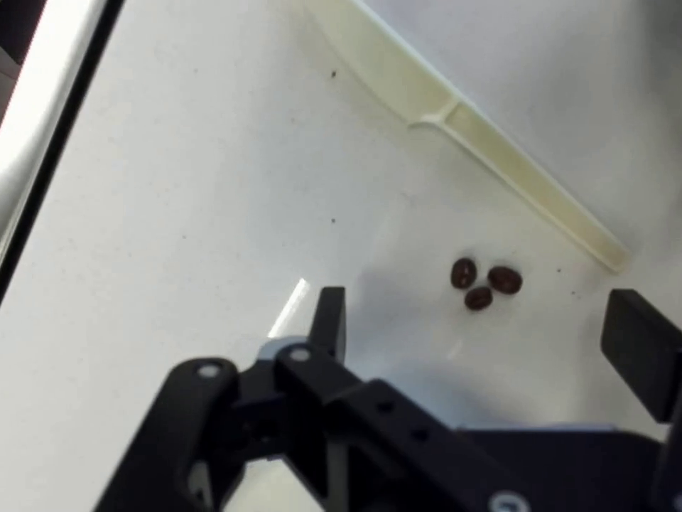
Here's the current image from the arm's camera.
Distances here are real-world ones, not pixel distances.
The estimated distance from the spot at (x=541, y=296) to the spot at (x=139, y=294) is 13.7 centimeters.
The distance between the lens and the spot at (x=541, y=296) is 17.9 centimeters.
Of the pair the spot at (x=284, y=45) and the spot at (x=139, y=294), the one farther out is the spot at (x=139, y=294).
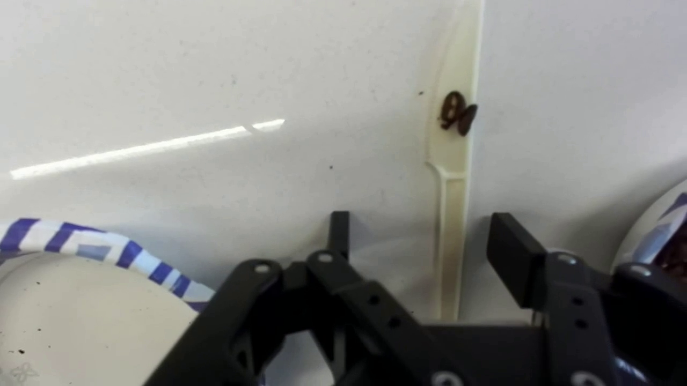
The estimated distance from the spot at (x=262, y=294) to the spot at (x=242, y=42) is 9.0 centimeters.
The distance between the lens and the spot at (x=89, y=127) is 14.7 centimeters.
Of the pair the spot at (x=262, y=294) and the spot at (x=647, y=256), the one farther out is the spot at (x=647, y=256).
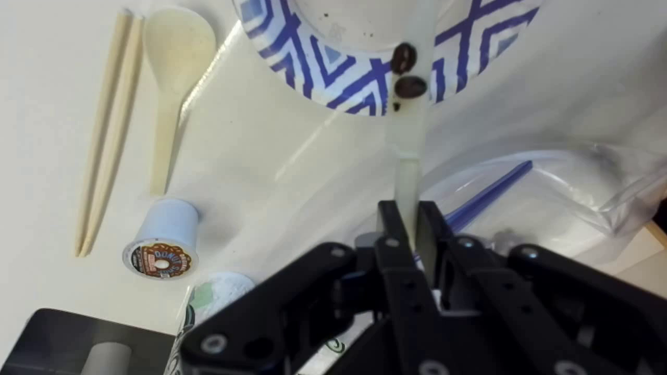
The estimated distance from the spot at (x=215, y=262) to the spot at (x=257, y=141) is 14.4 centimeters.
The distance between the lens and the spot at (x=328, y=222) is 33.3 centimeters.
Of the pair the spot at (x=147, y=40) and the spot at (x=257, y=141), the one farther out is the spot at (x=257, y=141).
